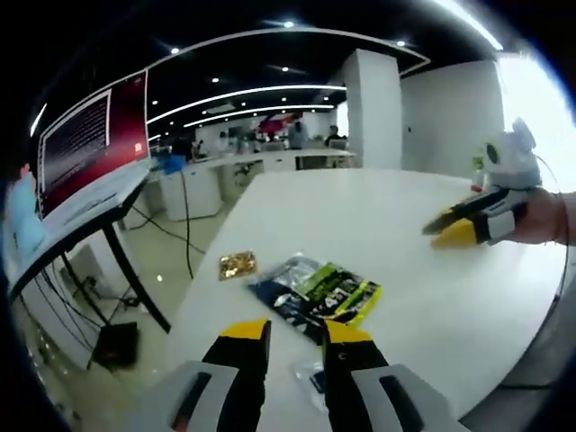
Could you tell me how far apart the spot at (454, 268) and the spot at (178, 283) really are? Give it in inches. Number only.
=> 68.2
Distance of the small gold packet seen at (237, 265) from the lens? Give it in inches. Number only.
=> 12.1
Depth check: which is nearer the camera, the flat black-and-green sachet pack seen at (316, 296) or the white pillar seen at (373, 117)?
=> flat black-and-green sachet pack
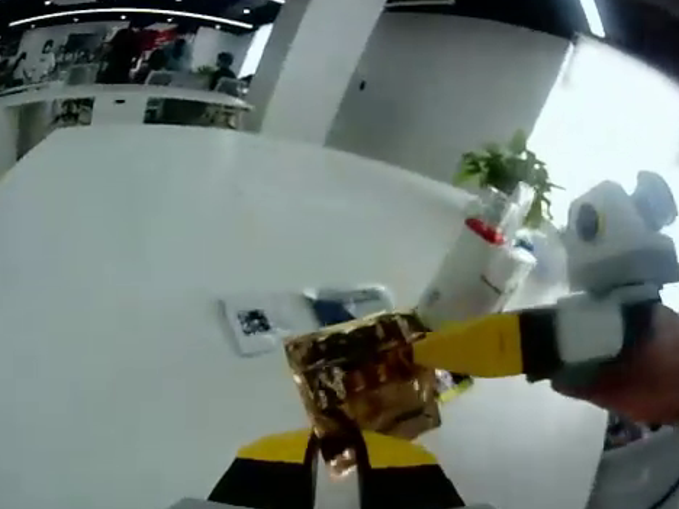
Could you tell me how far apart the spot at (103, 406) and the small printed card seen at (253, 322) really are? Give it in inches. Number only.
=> 5.4
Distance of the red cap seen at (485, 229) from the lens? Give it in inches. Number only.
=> 10.6
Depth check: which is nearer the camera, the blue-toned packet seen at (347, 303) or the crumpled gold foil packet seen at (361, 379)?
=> crumpled gold foil packet
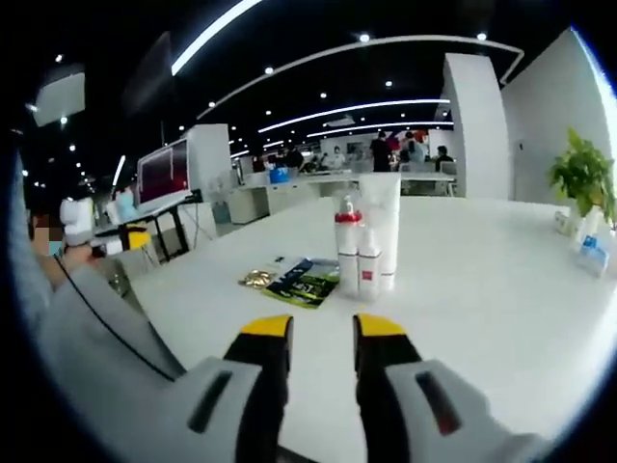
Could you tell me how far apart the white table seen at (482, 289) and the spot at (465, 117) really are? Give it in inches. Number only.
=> 102.8
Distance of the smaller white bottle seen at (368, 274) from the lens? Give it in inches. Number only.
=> 10.7
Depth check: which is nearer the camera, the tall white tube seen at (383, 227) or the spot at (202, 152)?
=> tall white tube seen at (383, 227)
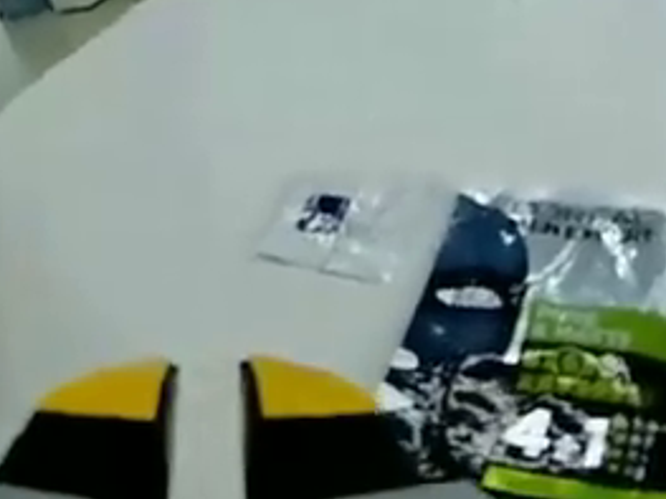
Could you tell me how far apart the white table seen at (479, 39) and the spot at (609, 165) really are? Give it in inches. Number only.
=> 5.9
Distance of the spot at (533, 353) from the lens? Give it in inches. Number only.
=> 7.0
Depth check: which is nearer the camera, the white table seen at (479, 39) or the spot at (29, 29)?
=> white table seen at (479, 39)
